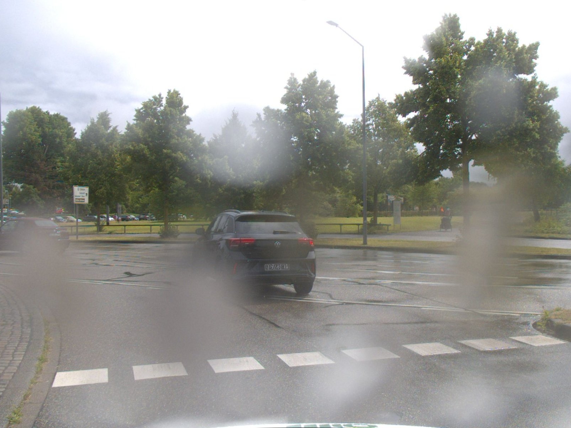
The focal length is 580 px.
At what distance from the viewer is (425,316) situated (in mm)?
8448

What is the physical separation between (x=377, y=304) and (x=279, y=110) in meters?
24.5

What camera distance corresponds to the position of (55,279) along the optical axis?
14.0 metres

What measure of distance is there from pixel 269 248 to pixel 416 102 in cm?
1899

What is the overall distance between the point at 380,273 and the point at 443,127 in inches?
595

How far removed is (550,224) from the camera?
37983 millimetres

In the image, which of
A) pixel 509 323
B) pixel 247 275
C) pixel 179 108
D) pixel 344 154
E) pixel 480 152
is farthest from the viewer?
pixel 179 108

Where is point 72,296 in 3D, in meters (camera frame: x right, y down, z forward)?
(-3.96, 1.47, 10.83)

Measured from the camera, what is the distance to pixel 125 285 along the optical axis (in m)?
12.4

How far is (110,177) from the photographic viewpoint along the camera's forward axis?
49441 mm

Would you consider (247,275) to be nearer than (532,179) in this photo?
Yes

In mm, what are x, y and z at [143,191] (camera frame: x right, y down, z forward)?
(-9745, -1494, 39813)

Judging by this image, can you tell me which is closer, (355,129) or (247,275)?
(247,275)

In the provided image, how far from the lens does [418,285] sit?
12.7m

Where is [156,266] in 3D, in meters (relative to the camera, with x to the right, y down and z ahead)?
(-3.83, 1.49, 17.23)

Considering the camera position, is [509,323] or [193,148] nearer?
[509,323]

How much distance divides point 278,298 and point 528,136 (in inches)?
669

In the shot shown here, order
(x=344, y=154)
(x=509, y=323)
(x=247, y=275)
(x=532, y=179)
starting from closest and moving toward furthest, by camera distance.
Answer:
(x=509, y=323) < (x=247, y=275) < (x=344, y=154) < (x=532, y=179)

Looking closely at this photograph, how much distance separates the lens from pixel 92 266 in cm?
1757

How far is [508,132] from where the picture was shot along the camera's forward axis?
23.0m

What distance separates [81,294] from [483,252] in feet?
55.8

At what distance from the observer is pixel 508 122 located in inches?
906

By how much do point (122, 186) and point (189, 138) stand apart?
1399 cm
